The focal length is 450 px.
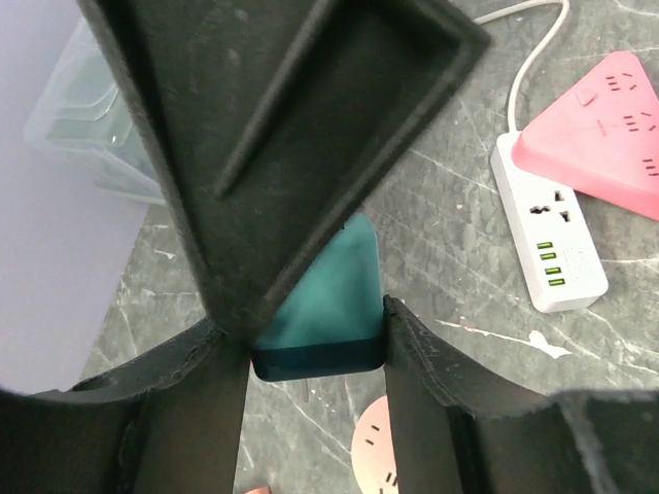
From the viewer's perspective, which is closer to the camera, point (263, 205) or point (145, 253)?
point (263, 205)

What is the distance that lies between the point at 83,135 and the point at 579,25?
0.51 meters

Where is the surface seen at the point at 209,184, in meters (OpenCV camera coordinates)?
(-0.023, -0.012, 0.087)

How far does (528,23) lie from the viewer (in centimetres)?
47.0

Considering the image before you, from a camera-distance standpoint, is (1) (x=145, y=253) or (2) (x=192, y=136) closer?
(2) (x=192, y=136)

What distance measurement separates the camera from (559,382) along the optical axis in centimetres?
34.8

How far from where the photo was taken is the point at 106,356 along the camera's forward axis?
24.85 inches

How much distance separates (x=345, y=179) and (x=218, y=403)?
56mm

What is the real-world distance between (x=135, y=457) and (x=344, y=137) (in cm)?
6.1

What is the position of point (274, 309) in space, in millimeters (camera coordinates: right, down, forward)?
(-12, 14, 99)

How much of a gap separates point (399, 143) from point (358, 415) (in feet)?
1.28

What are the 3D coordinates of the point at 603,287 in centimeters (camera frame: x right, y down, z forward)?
(20.6, 3.0, 32.7)

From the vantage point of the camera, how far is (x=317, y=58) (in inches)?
3.03

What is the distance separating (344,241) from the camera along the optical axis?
0.12 m

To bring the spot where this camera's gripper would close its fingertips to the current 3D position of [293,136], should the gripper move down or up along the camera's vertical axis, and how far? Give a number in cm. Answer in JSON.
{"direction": "up", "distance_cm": 3.9}

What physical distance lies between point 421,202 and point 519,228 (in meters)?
0.12

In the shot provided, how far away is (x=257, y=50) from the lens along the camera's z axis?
76mm

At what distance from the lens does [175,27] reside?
76 mm

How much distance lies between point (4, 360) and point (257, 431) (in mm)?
352

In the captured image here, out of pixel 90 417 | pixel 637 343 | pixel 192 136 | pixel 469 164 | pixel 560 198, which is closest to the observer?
pixel 90 417

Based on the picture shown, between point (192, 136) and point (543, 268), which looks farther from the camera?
point (543, 268)

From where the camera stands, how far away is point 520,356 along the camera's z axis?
0.37 meters

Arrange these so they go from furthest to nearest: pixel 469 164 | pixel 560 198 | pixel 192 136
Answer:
pixel 469 164 → pixel 560 198 → pixel 192 136

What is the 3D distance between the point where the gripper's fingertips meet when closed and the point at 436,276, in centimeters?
30.0

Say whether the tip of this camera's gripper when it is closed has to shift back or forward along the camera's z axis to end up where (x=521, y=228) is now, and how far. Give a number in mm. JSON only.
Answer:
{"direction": "forward", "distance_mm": 215}

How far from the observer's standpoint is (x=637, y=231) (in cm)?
35.5

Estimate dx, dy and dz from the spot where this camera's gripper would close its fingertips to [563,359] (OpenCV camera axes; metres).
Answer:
(0.192, 0.073, 0.203)
